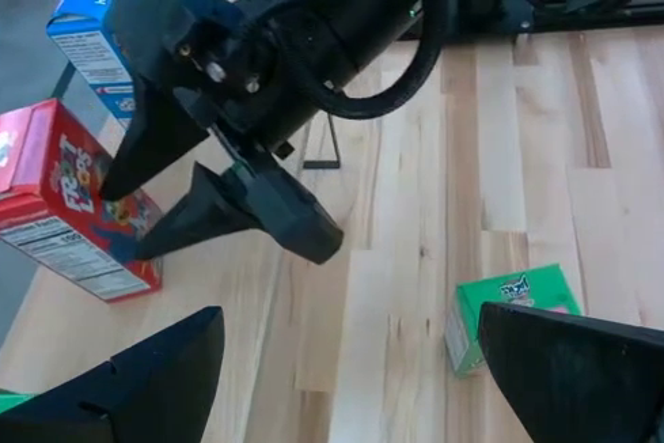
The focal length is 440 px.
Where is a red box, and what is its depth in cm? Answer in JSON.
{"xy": [35, 204], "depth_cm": 21.9}
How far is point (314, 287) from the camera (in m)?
0.46
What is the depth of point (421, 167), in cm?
50.4
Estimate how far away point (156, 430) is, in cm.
7.2
